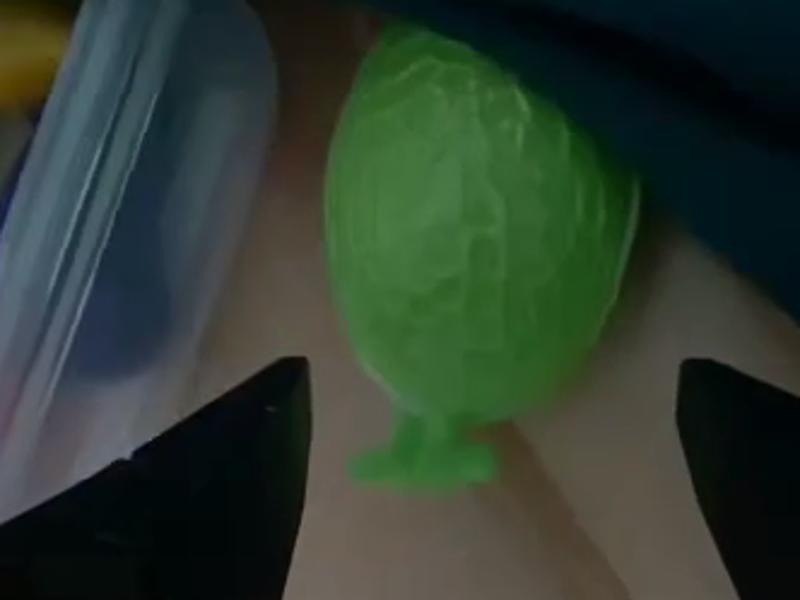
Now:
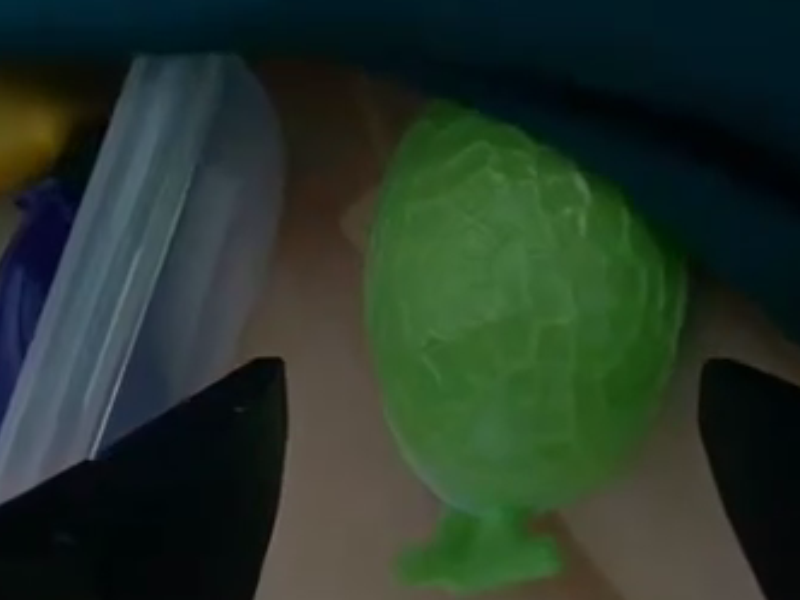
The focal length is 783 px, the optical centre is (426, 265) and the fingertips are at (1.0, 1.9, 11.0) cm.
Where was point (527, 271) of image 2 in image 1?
[461, 182]
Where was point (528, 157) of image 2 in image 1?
[471, 72]
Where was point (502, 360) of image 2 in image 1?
[435, 267]
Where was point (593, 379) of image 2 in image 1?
[525, 288]
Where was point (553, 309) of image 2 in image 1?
[484, 219]
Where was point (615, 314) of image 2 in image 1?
[548, 226]
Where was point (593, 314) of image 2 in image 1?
[525, 225]
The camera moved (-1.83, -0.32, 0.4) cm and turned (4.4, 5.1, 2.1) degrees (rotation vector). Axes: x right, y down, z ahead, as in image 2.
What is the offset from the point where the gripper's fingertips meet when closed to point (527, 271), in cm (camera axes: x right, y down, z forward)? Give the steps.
Match in image 1: (461, 182)
Lens distortion: small
Without the rotation = (461, 182) rotated by (-4.4, -5.1, -2.1) degrees = (389, 243)
Parallax in x = 389 − 527 = -138 px
Pixels from centre = 389 − 426 = -37 px
Depth = (focal length × move right − pixels from centre × move ahead) / parallax = (783 × (-1.83) − (-37) × 0.4) / (-138) = (-1432.89 − (-14.8)) / (-138) = -1418.09 / (-138) = 10.3 cm
Right of the camera = (x − centre x) × depth / focal length = (527 − 426) × 10.3 / 783 = 1.3 cm
Down from the camera = (y − centre y) × depth / focal length = (271 − 265) × 10.3 / 783 = 0.1 cm
Offset = (right, down, depth) − fingertips = (1.3, 0.1, 10.3) − (1.0, 1.9, 11.0) = (0.3, -1.8, -0.7) cm
Between the fingers? no
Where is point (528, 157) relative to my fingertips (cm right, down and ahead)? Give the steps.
Match in image 1: (471, 72)
Lens distortion: small
Without the rotation = (471, 72) rotated by (-4.4, -5.1, -2.1) degrees = (395, 135)
Parallax in x = 395 − 528 = -133 px
Pixels from centre = 395 − 426 = -31 px
Depth = (focal length × move right − pixels from centre × move ahead) / parallax = (783 × (-1.83) − (-31) × 0.4) / (-133) = (-1432.89 − (-12.4)) / (-133) = -1420.49 / (-133) = 10.7 cm
Right of the camera = (x − centre x) × depth / focal length = (528 − 426) × 10.7 / 783 = 1.4 cm
Down from the camera = (y − centre y) × depth / focal length = (157 − 265) × 10.7 / 783 = -1.5 cm
Offset = (right, down, depth) − fingertips = (1.4, -1.5, 10.7) − (1.0, 1.9, 11.0) = (0.4, -3.4, -0.3) cm
Between the fingers? no
